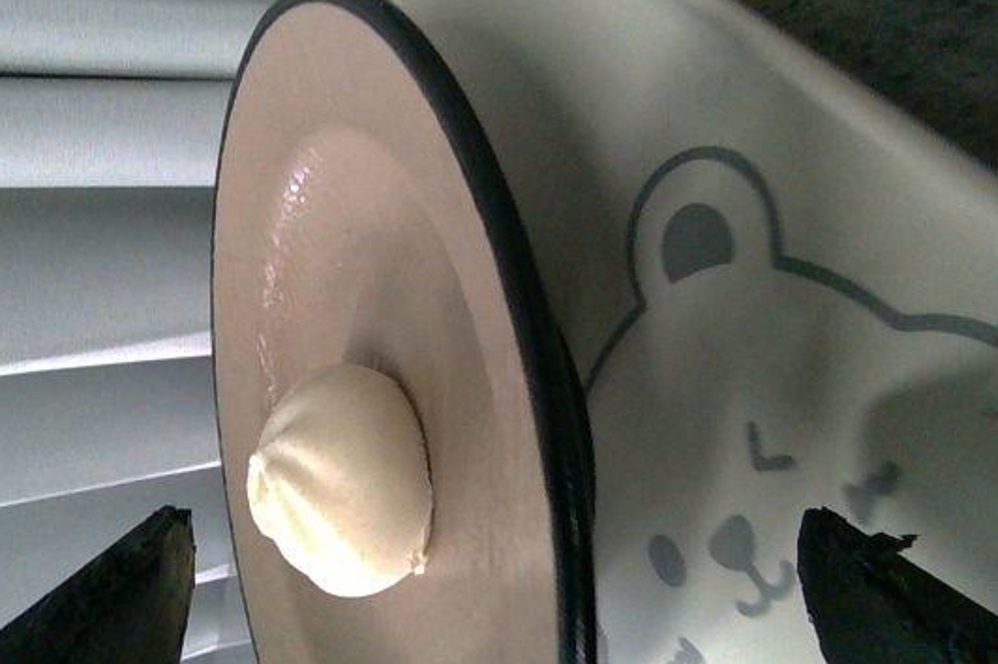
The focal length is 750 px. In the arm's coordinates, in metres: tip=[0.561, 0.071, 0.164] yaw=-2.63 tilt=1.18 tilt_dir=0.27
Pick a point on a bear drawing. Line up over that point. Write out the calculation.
Bear drawing: pixel (755, 522)
Going straight down, the gripper lands at: (761, 468)
Offset right in the image: about 0.000 m
Offset up in the image: about -0.009 m
Image right, in the arm's axes = (cos(yaw), sin(yaw)) = (cos(-2.63), sin(-2.63)) = (-0.872, -0.490)
Image up, in the arm's axes = (-sin(yaw), cos(yaw)) = (0.490, -0.872)
Move = offset right * image right + offset up * image up = 0.000 * (-0.872, -0.490) + (-0.009) * (0.490, -0.872) = (-0.004, 0.008) m
Target = tip + move = (0.561, 0.071) + (-0.004, 0.008) = (0.557, 0.079) m
Distance to move = sqrt((-0.004)^2 + 0.008^2) = 0.009 m
Lined up to begin with (within 0.02 m)? 0.009 < 0.02, so yes
